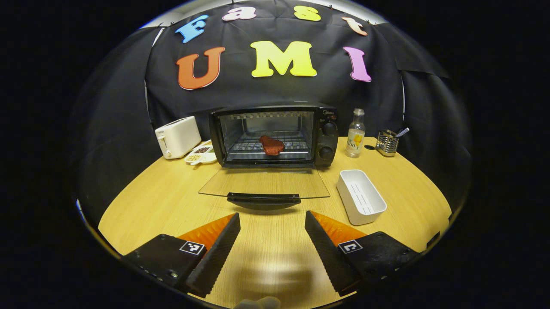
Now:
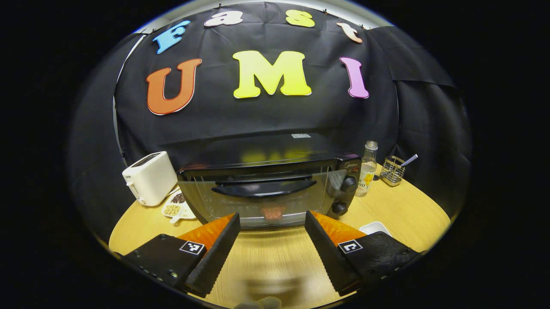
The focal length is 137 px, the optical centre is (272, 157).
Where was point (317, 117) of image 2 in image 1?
[322, 94]
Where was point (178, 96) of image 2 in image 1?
[206, 75]
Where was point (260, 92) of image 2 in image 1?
[273, 72]
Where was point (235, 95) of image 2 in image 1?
[253, 75]
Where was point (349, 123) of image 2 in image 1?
[351, 102]
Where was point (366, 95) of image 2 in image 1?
[368, 79]
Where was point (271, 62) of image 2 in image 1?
[282, 50]
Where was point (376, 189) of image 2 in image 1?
[369, 155]
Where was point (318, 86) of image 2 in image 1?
[322, 69]
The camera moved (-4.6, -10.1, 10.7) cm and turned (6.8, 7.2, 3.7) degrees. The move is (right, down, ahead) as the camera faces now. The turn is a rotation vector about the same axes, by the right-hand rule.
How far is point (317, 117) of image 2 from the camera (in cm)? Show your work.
In image 1: (322, 94)
Lens distortion: too large to triangulate
Depth ~ 54.3 cm
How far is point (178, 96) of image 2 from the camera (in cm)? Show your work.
In image 1: (206, 75)
Lens distortion: too large to triangulate
Depth ~ 41.6 cm
